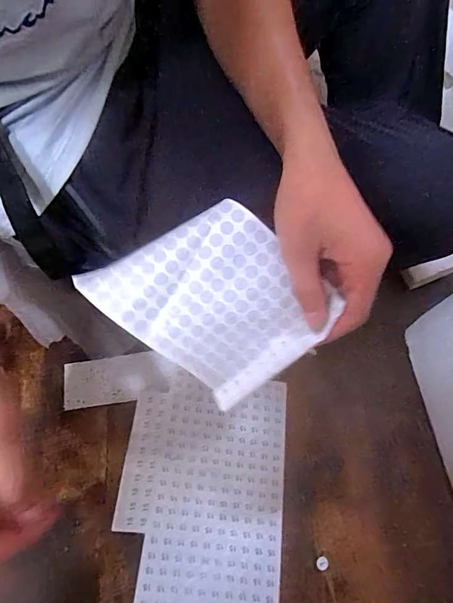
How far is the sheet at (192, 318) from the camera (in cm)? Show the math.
Endpoints: (74, 277), (344, 306)
True span ≈ 20.2 cm
Apparent span = √((344 - 74)² + (306 - 277)²) = 272 px
Focal length ≈ 380 px
Depth = focal length × true span / apparent span = 380 × 20.2 / 272 = 28.2 cm
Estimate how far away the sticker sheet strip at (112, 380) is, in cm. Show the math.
Endpoints: (63, 387), (173, 370)
True span ≈ 11.6 cm
Apparent span = √((173 - 63)² + (387 - 370)²) = 111 px
Depth = focal length × true span / apparent span = 380 × 11.6 / 111 = 39.7 cm
